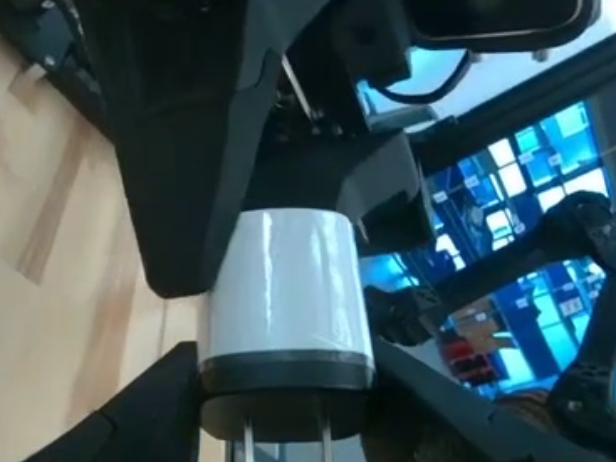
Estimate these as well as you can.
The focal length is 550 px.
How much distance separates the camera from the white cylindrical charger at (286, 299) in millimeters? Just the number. 87
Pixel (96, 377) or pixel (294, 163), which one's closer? pixel (294, 163)
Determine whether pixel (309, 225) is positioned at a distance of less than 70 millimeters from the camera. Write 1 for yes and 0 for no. 0
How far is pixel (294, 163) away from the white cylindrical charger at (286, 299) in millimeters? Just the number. 74
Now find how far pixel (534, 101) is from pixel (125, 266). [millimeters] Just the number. 422
